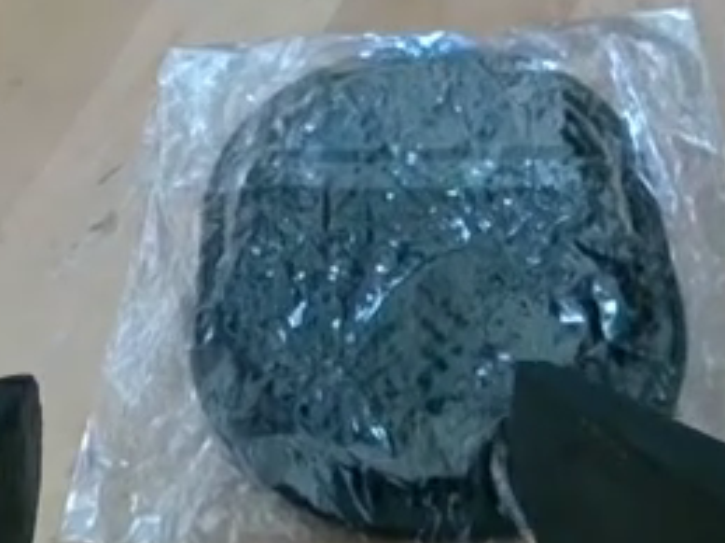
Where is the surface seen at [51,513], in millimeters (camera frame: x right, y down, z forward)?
(-49, 38, 137)

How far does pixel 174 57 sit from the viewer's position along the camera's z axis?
197 mm

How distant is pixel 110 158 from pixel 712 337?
11.3cm

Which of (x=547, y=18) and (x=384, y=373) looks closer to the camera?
(x=384, y=373)

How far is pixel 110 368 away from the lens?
0.152 meters

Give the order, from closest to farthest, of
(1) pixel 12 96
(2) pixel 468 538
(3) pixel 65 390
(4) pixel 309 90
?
(2) pixel 468 538
(3) pixel 65 390
(4) pixel 309 90
(1) pixel 12 96

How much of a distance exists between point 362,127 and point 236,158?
0.024 m

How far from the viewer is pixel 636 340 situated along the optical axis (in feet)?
0.449

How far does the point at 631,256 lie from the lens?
145 mm

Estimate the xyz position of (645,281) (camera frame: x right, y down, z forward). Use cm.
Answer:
(4.0, 0.1, 14.2)

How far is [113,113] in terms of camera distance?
0.622 ft

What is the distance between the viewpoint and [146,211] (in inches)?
6.76

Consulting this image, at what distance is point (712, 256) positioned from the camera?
0.496 feet

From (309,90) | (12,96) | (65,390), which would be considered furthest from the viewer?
(12,96)

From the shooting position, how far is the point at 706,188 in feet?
0.520

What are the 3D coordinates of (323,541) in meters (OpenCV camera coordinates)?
(-0.006, 0.038, 0.131)

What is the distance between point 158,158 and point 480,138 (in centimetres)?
6.4

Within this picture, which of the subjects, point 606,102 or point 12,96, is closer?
point 606,102

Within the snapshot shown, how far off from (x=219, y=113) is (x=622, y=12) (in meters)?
0.080

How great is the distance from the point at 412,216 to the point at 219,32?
0.077 m

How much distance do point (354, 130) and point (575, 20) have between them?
0.052 m

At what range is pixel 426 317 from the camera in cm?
14.3
